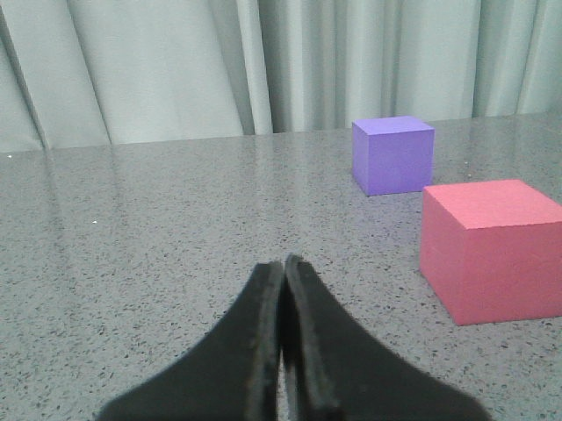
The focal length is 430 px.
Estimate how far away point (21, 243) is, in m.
0.358
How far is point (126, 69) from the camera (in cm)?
61.5
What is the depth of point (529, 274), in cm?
22.3
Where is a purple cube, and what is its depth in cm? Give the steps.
Location: (392, 146)
Endpoints: (353, 156), (432, 154)
Size in the image = √((432 - 353)² + (156 - 154)²) = 79 px
Actual size ≈ 7.6 cm
Distance = focal length × actual size / size in the image = 430 × 7.6 / 79 = 41.4 cm
